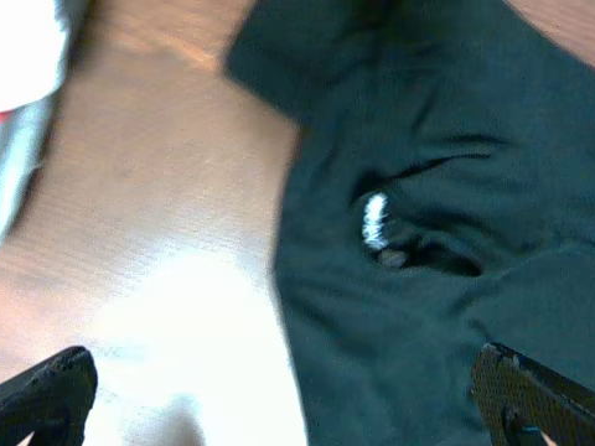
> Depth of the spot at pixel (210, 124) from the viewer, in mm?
About 289 mm from the camera.
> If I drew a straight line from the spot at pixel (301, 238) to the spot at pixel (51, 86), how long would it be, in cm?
About 19.1 cm, straight-line.
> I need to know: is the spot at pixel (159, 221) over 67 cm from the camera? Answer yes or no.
no
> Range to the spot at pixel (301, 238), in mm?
Approximately 299 mm.
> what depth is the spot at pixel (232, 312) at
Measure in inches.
11.8 in or so.
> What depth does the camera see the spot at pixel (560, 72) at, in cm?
Roughly 30.9 cm from the viewpoint.
